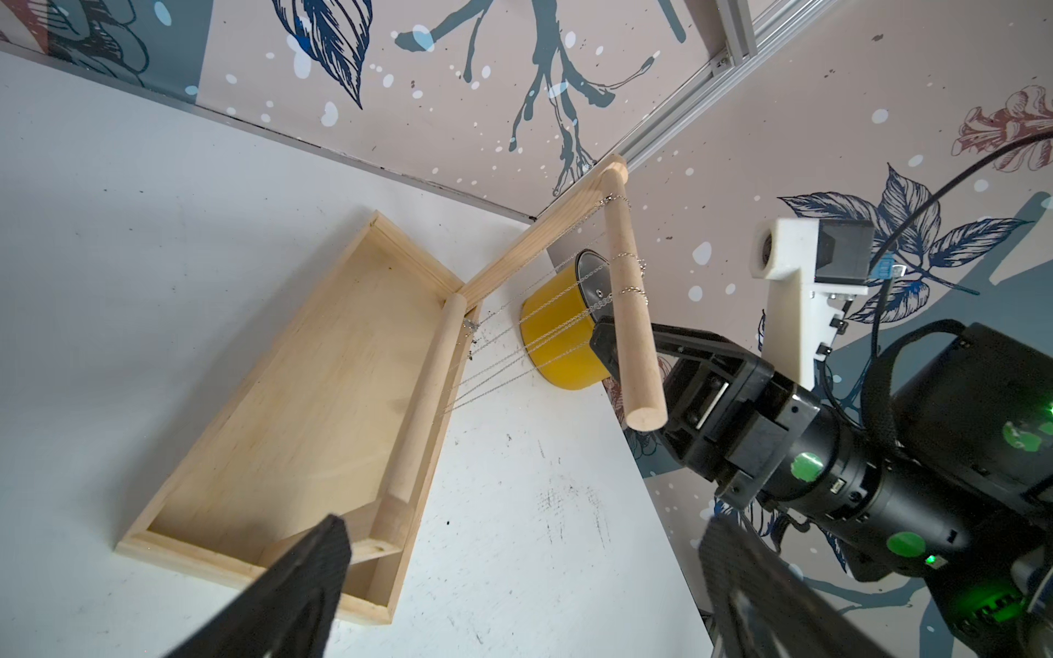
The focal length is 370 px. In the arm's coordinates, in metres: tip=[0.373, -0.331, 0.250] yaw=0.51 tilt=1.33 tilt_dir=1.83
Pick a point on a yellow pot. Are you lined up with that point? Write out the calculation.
Yellow pot: pixel (576, 371)
Spot straight below the gripper: (241, 620)
Offset right in the image ≈ 0.267 m
Offset up in the image ≈ 0.272 m
Image right, in the arm's axes = (cos(yaw), sin(yaw)) = (cos(0.51), sin(0.51)) = (0.873, 0.488)
Image up, in the arm's axes = (-sin(yaw), cos(yaw)) = (-0.488, 0.873)
Move = offset right * image right + offset up * image up = 0.267 * (0.873, 0.488) + 0.272 * (-0.488, 0.873) = (0.100, 0.368) m
Goal = tip + move = (0.373, -0.331) + (0.100, 0.368) = (0.473, 0.037) m
Distance to move = sqrt(0.100^2 + 0.368^2) = 0.381 m
Lined up (within 0.02 m)? 0.381 >= 0.02, so no
